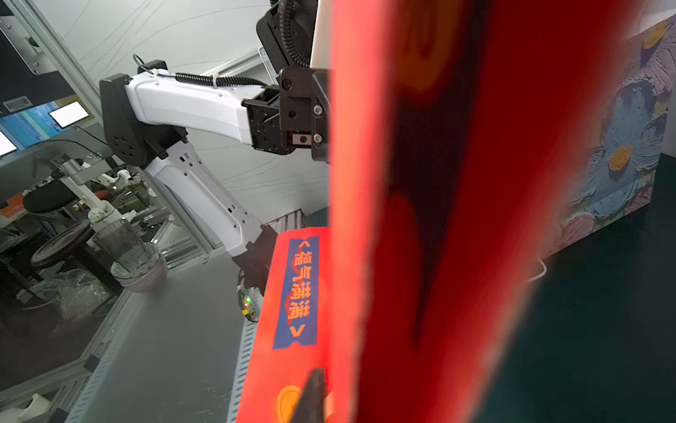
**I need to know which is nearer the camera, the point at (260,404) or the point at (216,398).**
the point at (260,404)

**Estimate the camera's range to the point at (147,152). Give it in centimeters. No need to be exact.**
around 45 centimeters

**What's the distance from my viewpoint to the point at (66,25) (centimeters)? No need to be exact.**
around 64 centimeters

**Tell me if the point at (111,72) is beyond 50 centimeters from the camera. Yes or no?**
yes

